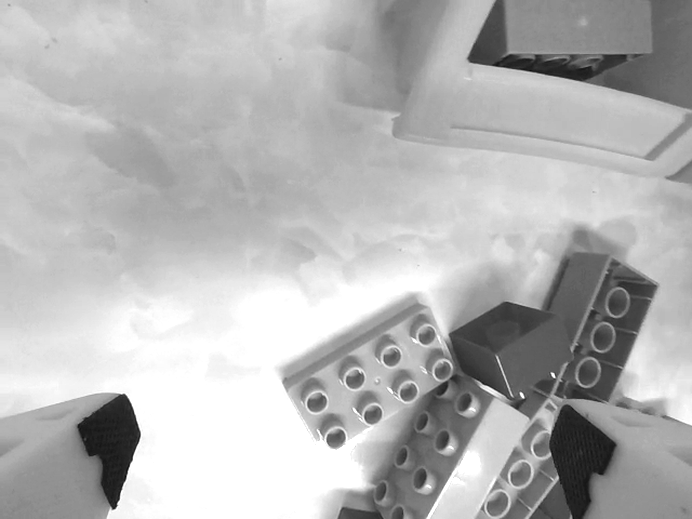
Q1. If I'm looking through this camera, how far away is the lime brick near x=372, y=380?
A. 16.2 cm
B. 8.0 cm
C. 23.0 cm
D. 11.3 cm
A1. A. 16.2 cm

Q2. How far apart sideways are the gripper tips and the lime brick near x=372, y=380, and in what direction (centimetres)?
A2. 1.2 cm right

